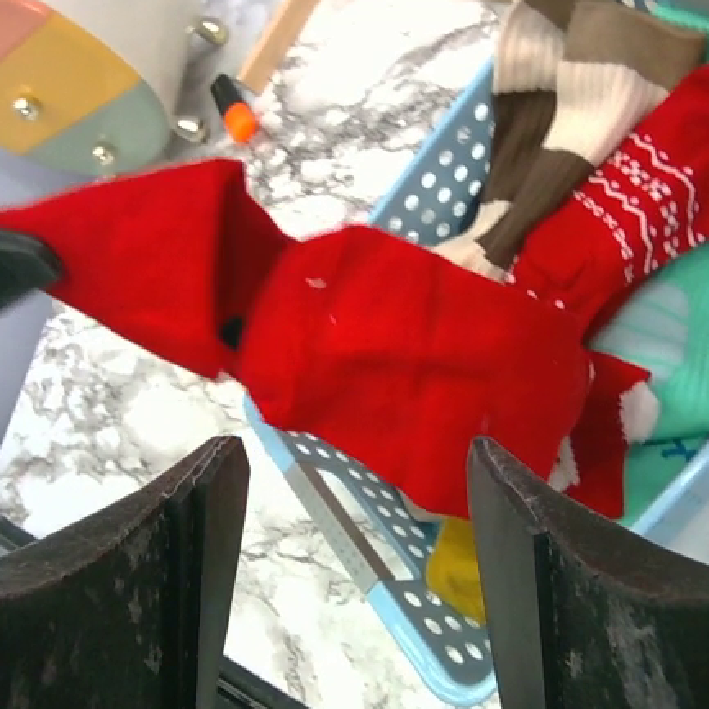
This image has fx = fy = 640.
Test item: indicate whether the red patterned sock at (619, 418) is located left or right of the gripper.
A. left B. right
B.
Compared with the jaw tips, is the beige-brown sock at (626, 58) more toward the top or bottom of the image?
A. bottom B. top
B.
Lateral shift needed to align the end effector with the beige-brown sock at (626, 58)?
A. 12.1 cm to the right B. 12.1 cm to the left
A.
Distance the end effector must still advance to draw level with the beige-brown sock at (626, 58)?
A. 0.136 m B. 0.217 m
B.
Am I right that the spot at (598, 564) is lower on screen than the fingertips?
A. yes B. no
A.
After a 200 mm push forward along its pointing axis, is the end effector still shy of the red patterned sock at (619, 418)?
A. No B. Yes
A.
